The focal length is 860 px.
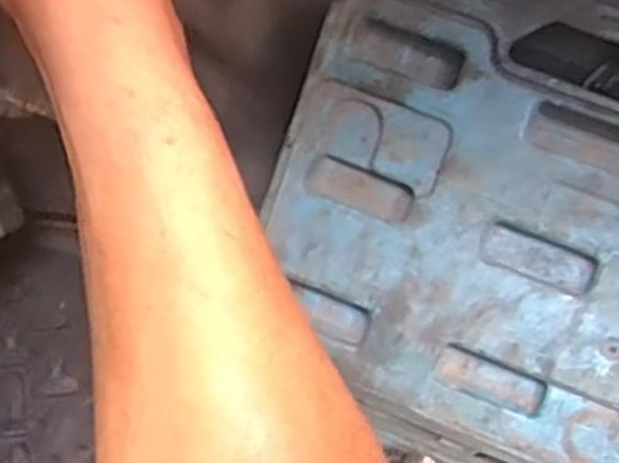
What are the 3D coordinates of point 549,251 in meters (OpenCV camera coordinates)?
(0.107, 0.009, 0.374)

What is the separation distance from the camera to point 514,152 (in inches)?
14.39

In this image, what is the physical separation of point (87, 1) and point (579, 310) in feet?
0.751

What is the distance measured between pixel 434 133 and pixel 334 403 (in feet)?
0.542

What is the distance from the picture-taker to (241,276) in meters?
0.241

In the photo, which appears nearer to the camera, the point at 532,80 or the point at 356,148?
the point at 532,80

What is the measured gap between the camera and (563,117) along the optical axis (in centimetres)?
37.0

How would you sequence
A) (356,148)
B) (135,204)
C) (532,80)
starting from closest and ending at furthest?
1. (135,204)
2. (532,80)
3. (356,148)

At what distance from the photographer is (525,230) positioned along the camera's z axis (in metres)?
0.365

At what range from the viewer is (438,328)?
1.233 ft

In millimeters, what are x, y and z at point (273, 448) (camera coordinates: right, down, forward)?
(-9, 58, 230)

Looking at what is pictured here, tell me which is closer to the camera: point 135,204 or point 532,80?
point 135,204

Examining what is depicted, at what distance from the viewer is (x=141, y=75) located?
0.791ft

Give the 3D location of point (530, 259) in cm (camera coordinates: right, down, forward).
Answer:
(9.9, 1.2, 37.7)

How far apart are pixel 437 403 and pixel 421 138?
11.8 centimetres

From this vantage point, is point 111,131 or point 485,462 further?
point 485,462

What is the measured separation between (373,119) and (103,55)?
0.169 m

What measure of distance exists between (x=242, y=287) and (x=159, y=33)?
2.84 inches

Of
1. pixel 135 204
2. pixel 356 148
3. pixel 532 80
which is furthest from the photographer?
pixel 356 148

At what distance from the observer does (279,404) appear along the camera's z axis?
0.234 meters

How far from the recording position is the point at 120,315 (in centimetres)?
24.9

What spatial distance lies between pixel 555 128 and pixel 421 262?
8.3 cm

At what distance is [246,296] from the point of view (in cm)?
24.0
